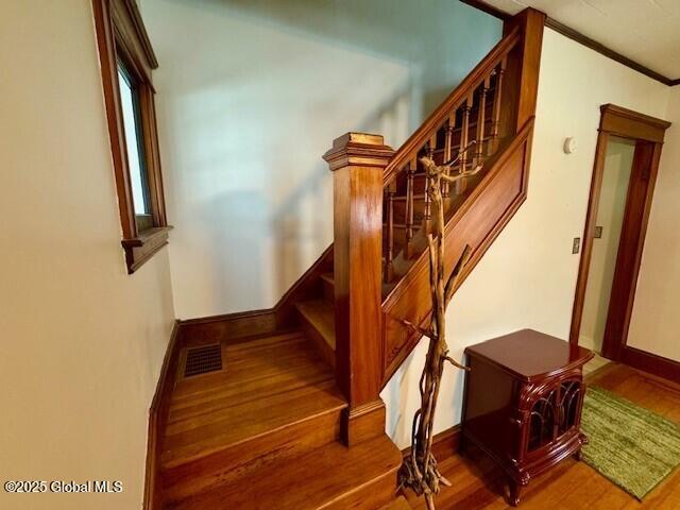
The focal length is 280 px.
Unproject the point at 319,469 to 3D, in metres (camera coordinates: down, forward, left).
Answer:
(0.88, 1.17, 0.09)

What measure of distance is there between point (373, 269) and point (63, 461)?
3.19ft

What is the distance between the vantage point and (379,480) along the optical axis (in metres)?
1.13

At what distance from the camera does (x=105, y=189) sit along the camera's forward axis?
790 mm

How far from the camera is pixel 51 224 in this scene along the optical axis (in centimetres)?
49

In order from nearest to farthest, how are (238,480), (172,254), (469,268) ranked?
(238,480)
(469,268)
(172,254)

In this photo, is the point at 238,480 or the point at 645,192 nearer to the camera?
the point at 238,480

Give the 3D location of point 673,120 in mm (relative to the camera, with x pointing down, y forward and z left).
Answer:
(-1071, 2256, -2655)

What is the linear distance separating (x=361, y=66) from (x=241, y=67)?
34.9 inches

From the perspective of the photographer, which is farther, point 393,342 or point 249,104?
point 249,104

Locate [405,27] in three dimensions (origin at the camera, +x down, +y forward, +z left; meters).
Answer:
(-1.85, 2.29, -0.53)

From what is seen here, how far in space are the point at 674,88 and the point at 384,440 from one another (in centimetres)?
338

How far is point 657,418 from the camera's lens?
6.47 ft

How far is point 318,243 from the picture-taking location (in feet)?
7.11

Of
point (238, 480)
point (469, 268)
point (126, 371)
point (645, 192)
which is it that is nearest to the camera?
point (126, 371)

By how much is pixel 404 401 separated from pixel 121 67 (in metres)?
2.10

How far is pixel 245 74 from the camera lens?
1.80 m

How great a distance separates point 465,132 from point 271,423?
1604 millimetres

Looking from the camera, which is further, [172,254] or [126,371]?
[172,254]

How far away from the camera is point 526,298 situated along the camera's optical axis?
1.81 metres

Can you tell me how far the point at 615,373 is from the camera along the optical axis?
8.20 feet

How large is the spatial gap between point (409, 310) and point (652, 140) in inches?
101

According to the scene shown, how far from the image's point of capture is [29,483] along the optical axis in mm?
367
